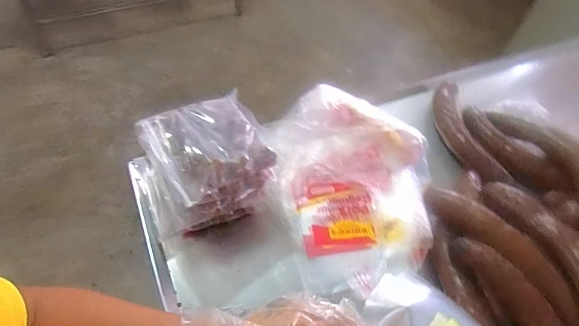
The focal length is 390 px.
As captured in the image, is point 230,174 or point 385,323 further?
point 230,174

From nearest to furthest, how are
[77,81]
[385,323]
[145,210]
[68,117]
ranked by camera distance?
1. [385,323]
2. [145,210]
3. [68,117]
4. [77,81]

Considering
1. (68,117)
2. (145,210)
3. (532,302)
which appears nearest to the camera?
(532,302)

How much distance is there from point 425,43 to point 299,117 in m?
1.946

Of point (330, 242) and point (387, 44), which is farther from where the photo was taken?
point (387, 44)

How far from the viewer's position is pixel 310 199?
581 millimetres

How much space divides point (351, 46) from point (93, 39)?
4.714 feet

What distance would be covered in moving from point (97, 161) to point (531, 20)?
78.34 inches

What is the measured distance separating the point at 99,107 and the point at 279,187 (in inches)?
61.51

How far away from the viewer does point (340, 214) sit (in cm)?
56.9

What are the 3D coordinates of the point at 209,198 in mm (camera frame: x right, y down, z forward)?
(-100, 44, 483)

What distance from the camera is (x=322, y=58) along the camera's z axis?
2236 millimetres

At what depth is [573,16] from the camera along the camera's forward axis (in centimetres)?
168.5

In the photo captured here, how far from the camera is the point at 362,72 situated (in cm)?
220.0

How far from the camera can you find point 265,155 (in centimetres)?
48.1

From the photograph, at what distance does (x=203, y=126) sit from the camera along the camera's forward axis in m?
0.494

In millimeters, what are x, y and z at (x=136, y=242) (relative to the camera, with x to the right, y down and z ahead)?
(-570, 295, 1432)

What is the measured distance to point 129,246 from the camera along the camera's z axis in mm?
1423

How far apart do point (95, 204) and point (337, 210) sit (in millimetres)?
1209

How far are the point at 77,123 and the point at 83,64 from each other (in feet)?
1.316

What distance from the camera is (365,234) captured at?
553 mm

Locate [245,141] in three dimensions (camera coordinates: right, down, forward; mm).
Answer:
(-55, -27, 486)
